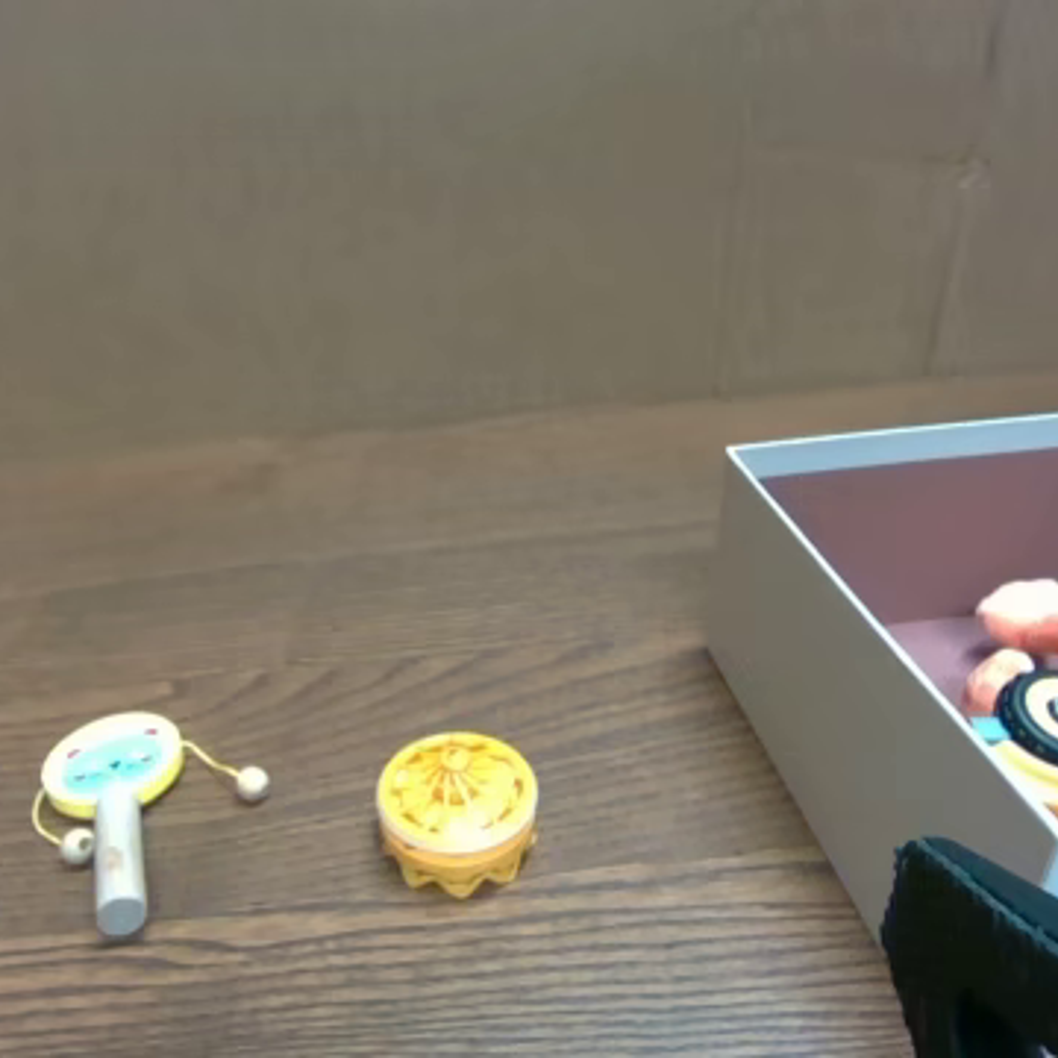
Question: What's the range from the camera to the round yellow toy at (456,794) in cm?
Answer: Looks like 30.5 cm.

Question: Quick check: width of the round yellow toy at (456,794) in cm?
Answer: roughly 4.8 cm

